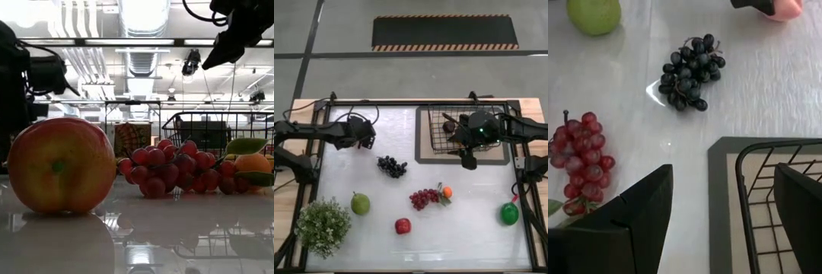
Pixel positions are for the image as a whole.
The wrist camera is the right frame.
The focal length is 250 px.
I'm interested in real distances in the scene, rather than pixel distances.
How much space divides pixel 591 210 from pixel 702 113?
0.623ft

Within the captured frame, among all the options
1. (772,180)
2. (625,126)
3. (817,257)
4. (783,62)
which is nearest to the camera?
(817,257)

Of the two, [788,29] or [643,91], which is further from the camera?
[788,29]

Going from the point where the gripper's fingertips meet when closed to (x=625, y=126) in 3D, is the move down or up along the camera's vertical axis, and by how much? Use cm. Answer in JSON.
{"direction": "up", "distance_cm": 3.3}

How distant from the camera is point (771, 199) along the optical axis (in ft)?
0.986

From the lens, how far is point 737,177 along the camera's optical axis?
191 mm

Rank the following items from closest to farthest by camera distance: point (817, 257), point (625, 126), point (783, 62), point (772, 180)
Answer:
1. point (817, 257)
2. point (772, 180)
3. point (625, 126)
4. point (783, 62)

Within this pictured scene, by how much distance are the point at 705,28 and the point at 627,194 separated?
0.425m

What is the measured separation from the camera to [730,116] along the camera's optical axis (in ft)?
1.172

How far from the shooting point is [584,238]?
1.62 inches

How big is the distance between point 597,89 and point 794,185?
355 millimetres

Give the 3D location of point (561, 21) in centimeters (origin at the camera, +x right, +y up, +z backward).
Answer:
(-21.7, 20.4, -45.2)

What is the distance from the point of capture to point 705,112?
0.361m

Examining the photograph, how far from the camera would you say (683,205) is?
30.1cm

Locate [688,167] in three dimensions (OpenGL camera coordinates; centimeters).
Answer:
(0.5, -4.0, -32.3)

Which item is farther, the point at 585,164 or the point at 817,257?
the point at 585,164

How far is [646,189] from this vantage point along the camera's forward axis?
0.263 ft

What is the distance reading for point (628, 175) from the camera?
0.321 metres

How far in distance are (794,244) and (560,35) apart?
18.91 inches

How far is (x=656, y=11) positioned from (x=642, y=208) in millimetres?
470

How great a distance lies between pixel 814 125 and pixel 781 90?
0.243 ft

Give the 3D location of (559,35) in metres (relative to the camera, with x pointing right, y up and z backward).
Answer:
(-0.213, 0.173, -0.436)

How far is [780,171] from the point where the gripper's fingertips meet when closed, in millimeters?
23

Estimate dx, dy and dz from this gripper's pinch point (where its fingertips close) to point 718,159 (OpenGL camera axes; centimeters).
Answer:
(2.5, -1.2, -21.9)

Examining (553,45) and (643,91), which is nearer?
(643,91)

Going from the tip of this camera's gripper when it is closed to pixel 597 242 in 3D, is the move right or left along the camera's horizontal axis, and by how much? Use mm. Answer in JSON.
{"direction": "left", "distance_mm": 35}

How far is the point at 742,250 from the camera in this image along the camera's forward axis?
0.276 metres
